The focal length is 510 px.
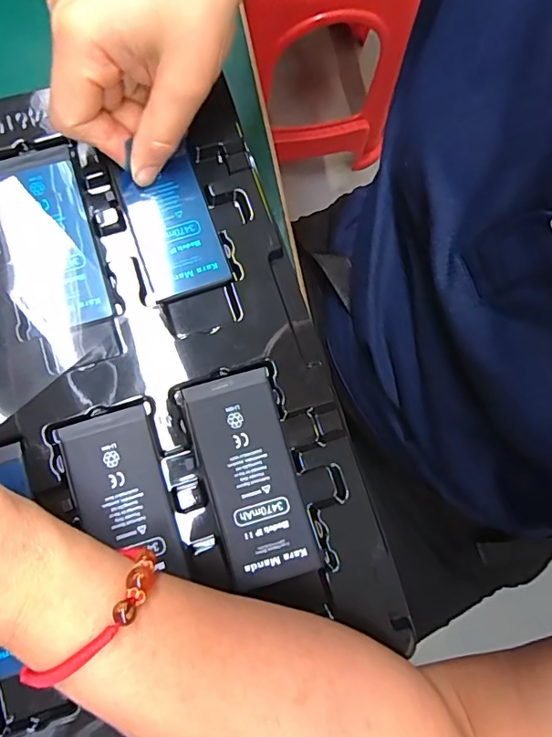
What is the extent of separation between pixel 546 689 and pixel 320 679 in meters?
0.096

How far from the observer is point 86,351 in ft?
0.809

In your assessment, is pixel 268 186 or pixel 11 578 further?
pixel 268 186

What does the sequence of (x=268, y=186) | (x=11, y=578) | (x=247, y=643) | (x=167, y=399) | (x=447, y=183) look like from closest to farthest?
(x=11, y=578), (x=247, y=643), (x=167, y=399), (x=447, y=183), (x=268, y=186)

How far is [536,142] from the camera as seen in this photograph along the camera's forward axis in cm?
22.5

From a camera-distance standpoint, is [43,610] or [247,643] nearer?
[43,610]

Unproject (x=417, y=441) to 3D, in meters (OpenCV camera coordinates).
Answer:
(0.105, 0.056, 0.406)

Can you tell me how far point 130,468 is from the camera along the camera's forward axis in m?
0.244

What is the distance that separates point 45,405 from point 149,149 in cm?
13.6

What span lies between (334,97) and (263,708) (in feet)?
4.427

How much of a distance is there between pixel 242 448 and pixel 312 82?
120.8cm

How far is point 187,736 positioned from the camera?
17.8 centimetres

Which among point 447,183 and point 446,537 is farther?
point 446,537

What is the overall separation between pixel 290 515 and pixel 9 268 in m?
0.188

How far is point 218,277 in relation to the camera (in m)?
0.266

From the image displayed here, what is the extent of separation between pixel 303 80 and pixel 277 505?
47.75 inches

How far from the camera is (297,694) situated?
0.187m

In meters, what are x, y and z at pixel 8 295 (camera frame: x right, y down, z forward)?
(-0.137, -0.037, 0.247)

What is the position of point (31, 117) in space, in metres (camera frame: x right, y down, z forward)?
(-0.133, -0.135, 0.262)

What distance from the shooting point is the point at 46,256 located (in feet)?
0.830

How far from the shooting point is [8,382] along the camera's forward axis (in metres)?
0.238

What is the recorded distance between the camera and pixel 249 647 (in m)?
0.188

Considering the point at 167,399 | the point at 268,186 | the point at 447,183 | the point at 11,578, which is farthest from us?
the point at 268,186
